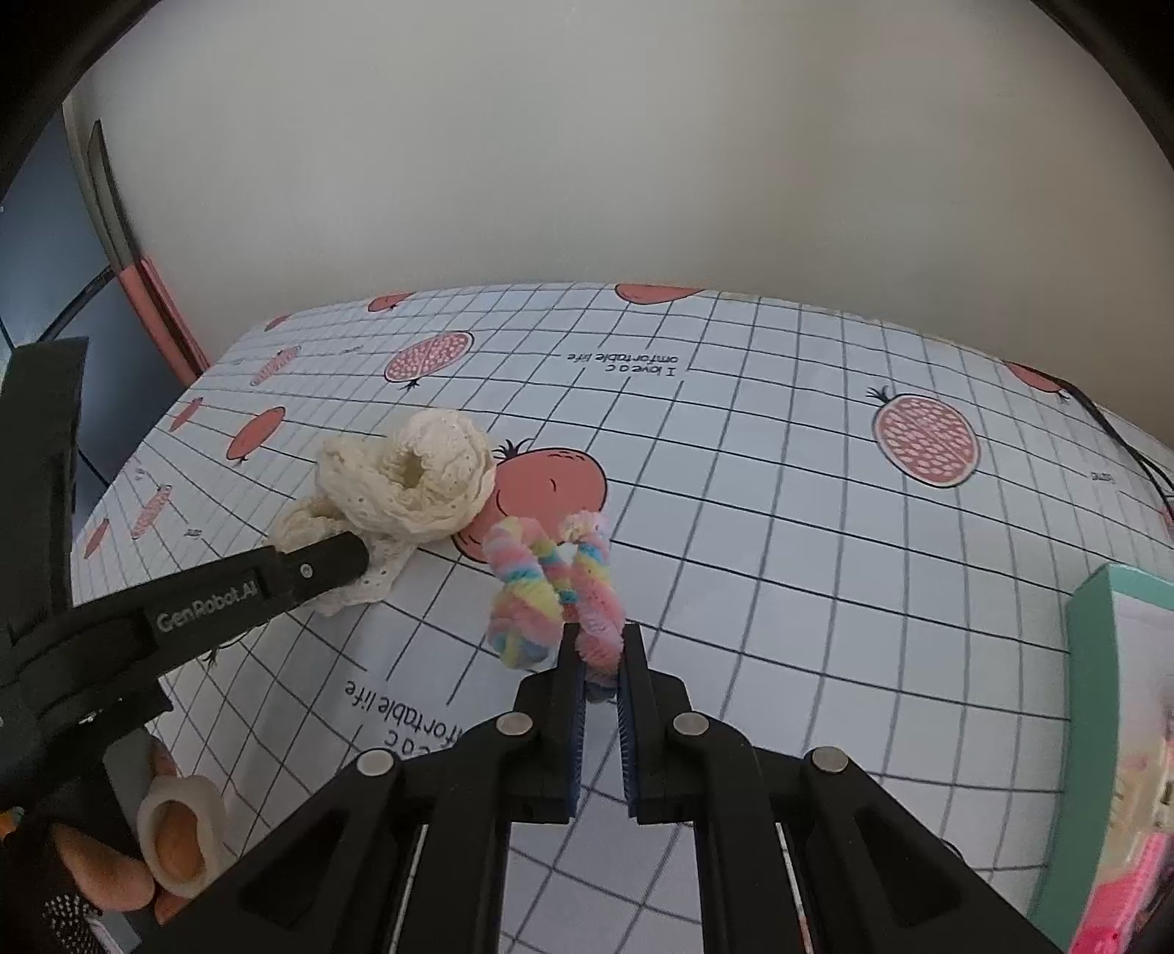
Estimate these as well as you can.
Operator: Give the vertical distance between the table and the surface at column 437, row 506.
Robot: 0.02 m
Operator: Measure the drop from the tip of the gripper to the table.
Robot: 0.02 m
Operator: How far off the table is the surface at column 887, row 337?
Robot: 0.00 m
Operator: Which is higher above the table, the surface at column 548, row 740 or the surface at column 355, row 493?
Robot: the surface at column 548, row 740
